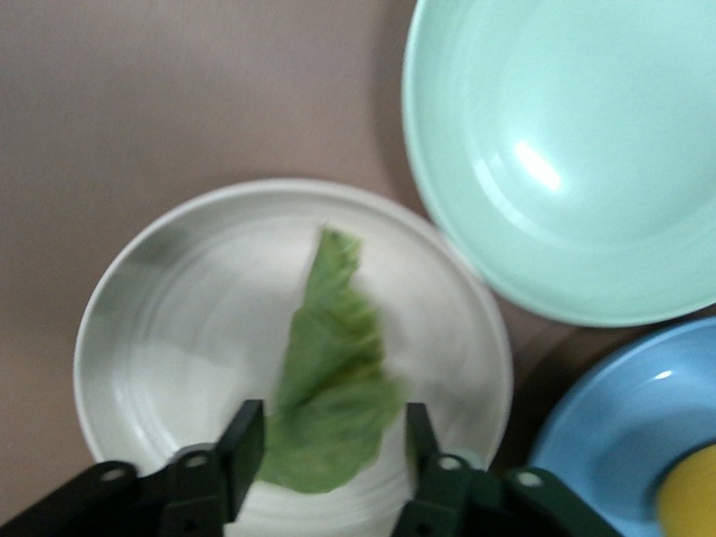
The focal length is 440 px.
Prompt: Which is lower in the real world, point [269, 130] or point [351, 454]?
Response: Point [269, 130]

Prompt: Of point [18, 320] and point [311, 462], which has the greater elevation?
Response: Point [311, 462]

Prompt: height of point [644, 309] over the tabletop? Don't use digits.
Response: Two centimetres

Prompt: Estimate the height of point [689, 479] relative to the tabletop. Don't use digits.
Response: Two centimetres

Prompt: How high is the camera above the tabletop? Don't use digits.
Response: Twenty centimetres

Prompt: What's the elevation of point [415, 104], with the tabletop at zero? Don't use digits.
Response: Two centimetres

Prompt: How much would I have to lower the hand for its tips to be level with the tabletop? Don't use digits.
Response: Six centimetres

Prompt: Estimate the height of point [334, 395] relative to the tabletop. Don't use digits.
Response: Two centimetres

